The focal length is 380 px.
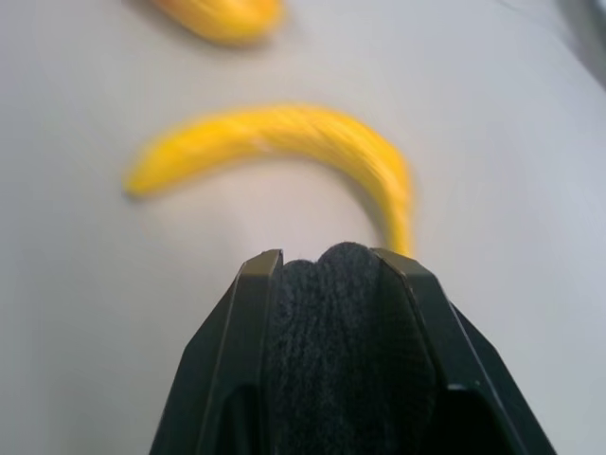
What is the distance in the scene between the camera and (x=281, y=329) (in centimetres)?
7.4

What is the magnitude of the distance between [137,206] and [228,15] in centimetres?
11.1

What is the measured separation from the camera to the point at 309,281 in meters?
0.083

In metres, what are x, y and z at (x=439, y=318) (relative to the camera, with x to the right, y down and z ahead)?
(0.025, 0.016, 0.065)

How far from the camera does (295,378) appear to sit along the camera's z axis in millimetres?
68

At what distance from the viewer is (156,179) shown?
176mm

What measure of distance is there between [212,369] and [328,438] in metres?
0.024

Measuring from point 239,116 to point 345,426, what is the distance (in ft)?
0.473

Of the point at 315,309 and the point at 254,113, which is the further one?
the point at 254,113

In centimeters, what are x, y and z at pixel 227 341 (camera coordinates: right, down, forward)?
(-1.2, 1.9, 6.1)

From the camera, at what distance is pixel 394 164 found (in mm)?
188

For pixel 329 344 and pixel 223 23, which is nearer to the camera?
pixel 329 344

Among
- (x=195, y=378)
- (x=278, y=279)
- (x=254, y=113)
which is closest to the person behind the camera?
(x=195, y=378)

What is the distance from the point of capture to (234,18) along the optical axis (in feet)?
0.643

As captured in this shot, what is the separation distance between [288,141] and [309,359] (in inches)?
5.31

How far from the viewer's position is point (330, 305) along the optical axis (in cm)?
7.8

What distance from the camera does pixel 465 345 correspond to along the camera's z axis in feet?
0.200

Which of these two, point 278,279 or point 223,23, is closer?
point 278,279

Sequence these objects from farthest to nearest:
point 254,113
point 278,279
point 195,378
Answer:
point 254,113 > point 278,279 > point 195,378

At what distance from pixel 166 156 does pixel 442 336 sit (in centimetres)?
14.8

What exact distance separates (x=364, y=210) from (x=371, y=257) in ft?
0.375

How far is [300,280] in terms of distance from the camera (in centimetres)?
8.3

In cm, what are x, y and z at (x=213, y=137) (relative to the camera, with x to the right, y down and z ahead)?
(-3.9, -4.1, 17.2)
